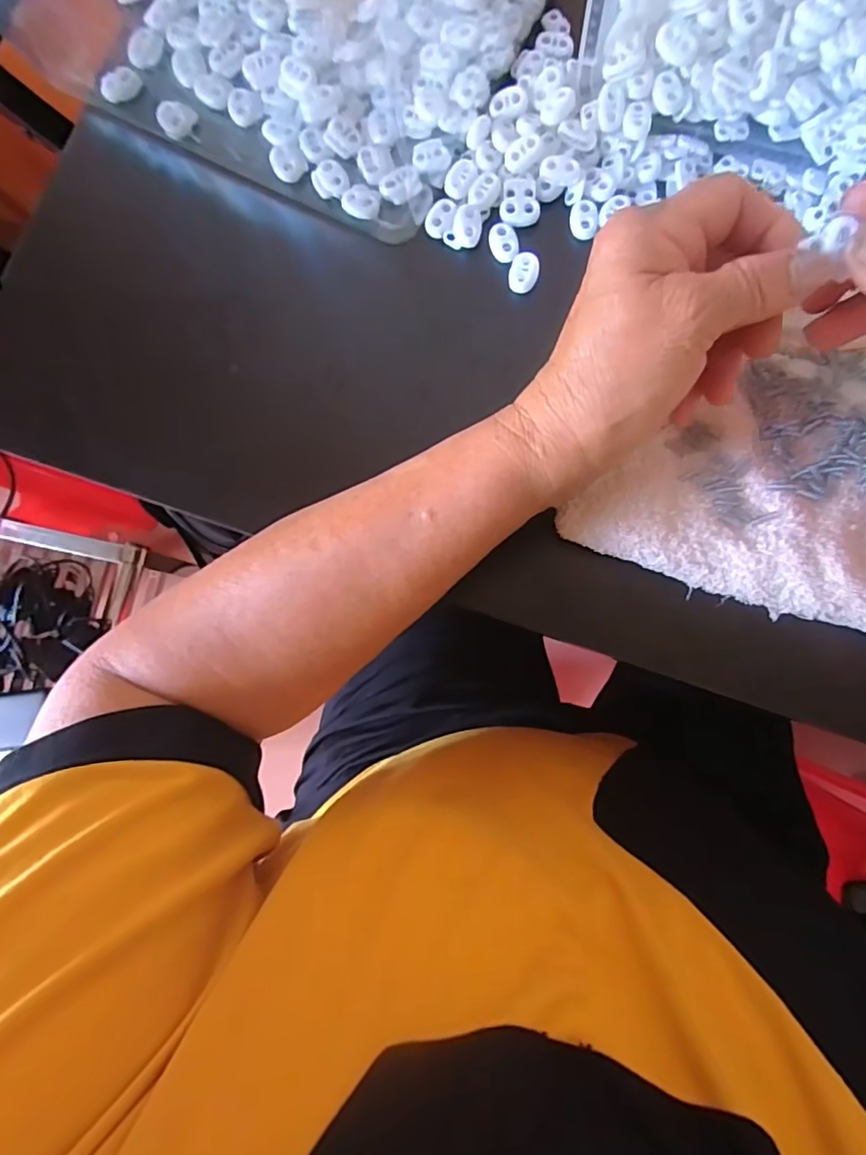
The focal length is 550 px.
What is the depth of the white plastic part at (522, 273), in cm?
30.6
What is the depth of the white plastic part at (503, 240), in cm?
31.0
